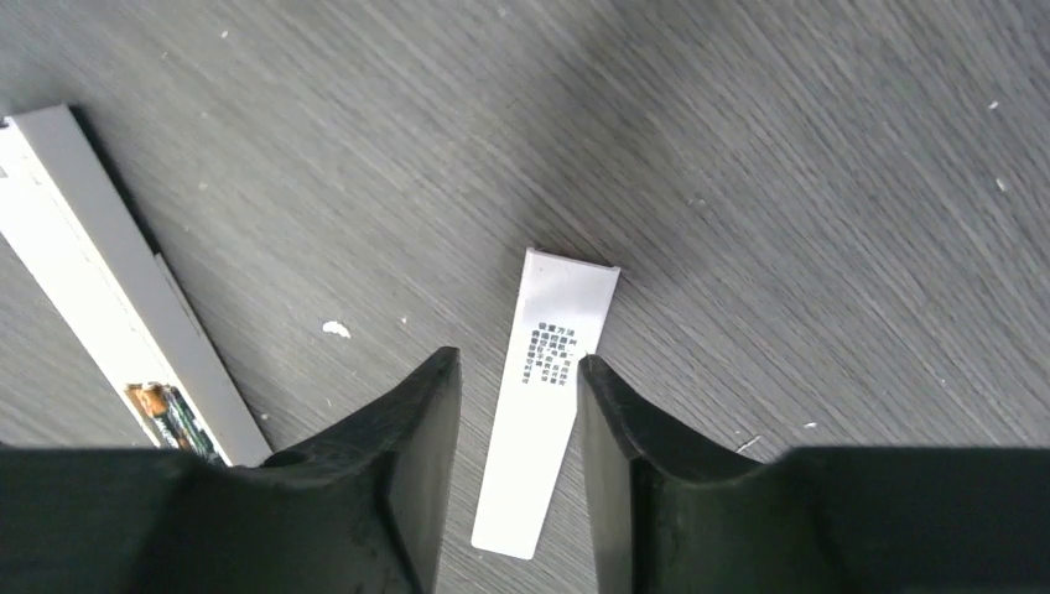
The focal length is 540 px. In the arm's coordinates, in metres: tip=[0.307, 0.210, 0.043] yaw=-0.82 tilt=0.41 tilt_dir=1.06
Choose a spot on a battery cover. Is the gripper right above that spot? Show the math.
Battery cover: at (557, 322)
Going straight down, the gripper lands at: (530, 310)
Gap right in the image ≈ 0.009 m
Gap up in the image ≈ -0.003 m
Image right, in the arm's axes = (cos(yaw), sin(yaw)) = (cos(-0.82), sin(-0.82)) = (0.682, -0.731)
Image up, in the arm's axes = (-sin(yaw), cos(yaw)) = (0.731, 0.682)
Move = gap right × image right + gap up × image up = 0.009 × (0.682, -0.731) + (-0.003) × (0.731, 0.682) = (0.004, -0.009) m
Target = tip + move = (0.307, 0.210) + (0.004, -0.009) = (0.311, 0.201) m
Length of the move = √(0.004² + (-0.009)²) = 0.010 m
Lined up (within 0.02 m)? 0.010 < 0.02, so yes
